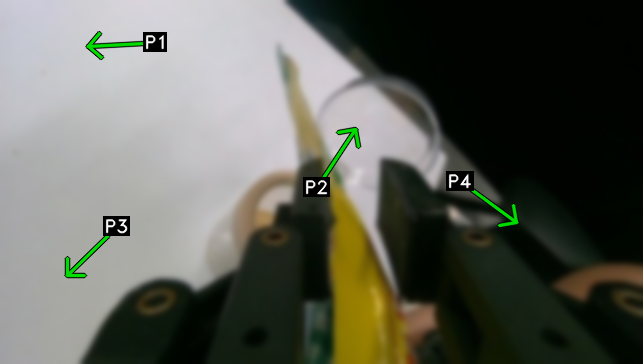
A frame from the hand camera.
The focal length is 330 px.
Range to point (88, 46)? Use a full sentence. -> Measured from the camera, point (88, 46) is 28.4 centimetres away.
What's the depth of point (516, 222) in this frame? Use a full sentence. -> The depth at point (516, 222) is 36.5 centimetres.
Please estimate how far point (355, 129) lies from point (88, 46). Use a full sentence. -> As the crow flies, point (355, 129) to point (88, 46) is 24.9 centimetres.
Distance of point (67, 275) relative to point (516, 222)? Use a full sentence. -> The distance from point (516, 222) to point (67, 275) is 41.6 centimetres.
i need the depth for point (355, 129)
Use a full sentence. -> The distance from the camera to point (355, 129) comes out to 21.9 centimetres.
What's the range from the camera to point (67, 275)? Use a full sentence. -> From where the picture was taken, point (67, 275) is about 22.1 centimetres away.
